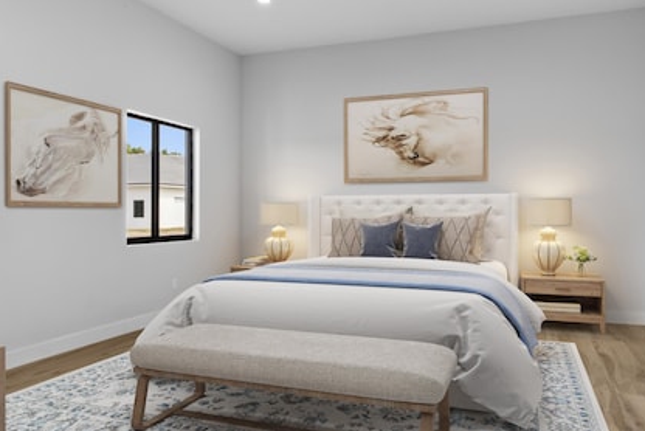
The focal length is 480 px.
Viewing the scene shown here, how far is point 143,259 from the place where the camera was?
4528 millimetres

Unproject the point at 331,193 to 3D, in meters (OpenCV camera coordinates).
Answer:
(0.11, -0.25, 5.35)

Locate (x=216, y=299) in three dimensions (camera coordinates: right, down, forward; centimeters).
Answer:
(-61, 49, 292)

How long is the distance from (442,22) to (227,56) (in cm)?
246

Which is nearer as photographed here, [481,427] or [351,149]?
[481,427]

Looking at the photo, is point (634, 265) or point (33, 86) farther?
point (634, 265)

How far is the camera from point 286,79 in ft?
18.3

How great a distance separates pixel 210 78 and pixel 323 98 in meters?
1.23

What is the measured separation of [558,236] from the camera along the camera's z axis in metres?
4.43

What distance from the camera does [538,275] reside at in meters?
4.30

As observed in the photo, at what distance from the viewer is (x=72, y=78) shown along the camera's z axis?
383 centimetres

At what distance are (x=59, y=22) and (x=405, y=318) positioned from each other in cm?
329

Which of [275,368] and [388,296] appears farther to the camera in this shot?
[388,296]

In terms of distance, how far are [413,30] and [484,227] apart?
213 centimetres

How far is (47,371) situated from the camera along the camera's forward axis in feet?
11.0

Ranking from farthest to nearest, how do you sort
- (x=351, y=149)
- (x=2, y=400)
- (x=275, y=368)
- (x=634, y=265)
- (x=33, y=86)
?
1. (x=351, y=149)
2. (x=634, y=265)
3. (x=33, y=86)
4. (x=275, y=368)
5. (x=2, y=400)

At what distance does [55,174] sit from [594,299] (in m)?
4.64

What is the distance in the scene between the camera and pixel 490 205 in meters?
4.49

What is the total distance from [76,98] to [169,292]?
6.34ft

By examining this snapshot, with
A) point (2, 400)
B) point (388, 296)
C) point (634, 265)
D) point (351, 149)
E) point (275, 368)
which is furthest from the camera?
point (351, 149)

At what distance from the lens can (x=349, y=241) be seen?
14.3 ft

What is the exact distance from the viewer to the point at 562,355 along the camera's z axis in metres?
3.40

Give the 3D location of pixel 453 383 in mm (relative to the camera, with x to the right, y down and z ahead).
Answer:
(669, 849, 2416)
